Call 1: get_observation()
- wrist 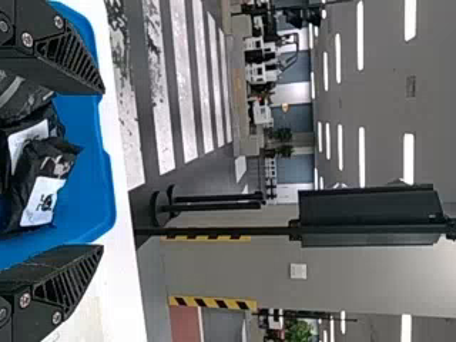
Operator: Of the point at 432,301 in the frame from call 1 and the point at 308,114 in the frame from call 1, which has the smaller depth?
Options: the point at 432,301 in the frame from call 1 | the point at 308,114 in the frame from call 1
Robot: the point at 432,301 in the frame from call 1
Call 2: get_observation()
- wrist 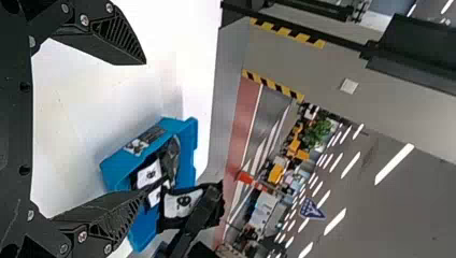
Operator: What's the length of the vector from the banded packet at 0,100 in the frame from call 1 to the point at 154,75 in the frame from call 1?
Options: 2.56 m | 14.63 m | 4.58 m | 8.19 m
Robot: 2.56 m
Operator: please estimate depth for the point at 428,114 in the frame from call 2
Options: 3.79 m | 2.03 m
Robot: 2.03 m
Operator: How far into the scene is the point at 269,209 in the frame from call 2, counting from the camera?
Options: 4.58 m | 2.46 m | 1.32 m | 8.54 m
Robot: 8.54 m
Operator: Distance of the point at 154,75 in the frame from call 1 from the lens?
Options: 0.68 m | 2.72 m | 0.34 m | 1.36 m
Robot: 2.72 m
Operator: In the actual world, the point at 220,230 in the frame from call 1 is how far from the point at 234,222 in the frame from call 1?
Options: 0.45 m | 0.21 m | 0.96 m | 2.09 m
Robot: 0.96 m
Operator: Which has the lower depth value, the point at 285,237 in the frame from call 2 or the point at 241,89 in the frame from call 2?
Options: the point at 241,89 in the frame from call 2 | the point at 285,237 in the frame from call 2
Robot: the point at 241,89 in the frame from call 2
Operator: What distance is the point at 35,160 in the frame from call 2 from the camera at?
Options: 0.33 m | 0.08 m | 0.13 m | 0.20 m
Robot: 0.33 m
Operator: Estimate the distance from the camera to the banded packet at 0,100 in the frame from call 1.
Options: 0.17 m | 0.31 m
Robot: 0.31 m
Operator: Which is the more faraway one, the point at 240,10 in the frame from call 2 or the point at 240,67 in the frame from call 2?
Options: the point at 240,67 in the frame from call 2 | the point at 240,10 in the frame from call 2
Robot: the point at 240,67 in the frame from call 2
